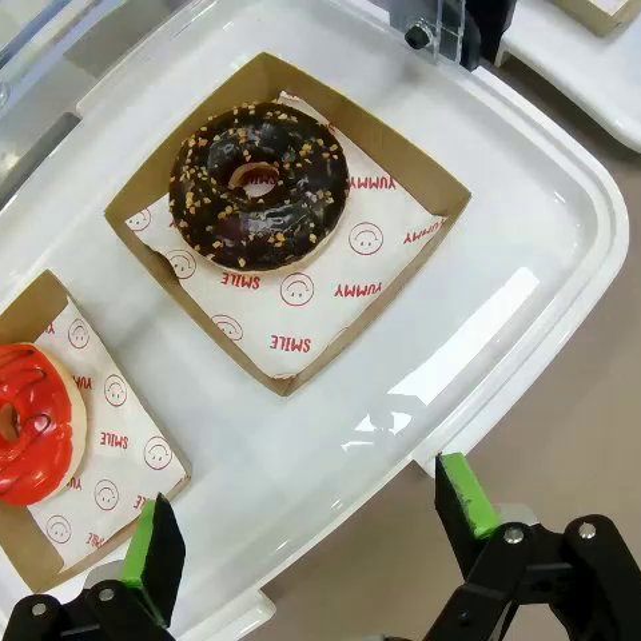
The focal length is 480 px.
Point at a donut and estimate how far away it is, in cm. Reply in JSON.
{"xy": [271, 140], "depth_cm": 22.8}
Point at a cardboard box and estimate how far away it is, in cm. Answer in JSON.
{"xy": [265, 76], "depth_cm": 24.0}
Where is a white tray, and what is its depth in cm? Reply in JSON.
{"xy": [520, 270], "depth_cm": 21.9}
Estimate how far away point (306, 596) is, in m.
0.229
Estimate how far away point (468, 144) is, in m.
0.229
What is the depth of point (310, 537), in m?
0.215
